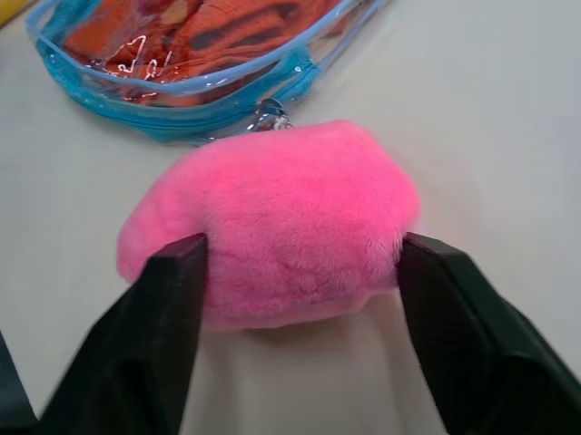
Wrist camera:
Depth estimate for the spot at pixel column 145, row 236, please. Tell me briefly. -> 10.0cm.
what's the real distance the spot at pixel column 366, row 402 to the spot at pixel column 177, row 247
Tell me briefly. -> They're about 7.6cm apart.
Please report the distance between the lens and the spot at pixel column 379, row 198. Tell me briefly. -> Maybe 9.2cm.
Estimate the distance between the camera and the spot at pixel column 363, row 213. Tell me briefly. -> Roughly 8.8cm from the viewpoint.
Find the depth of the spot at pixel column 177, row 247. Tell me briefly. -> Approximately 8.3cm.
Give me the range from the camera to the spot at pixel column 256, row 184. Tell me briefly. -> Its depth is about 9.2cm.
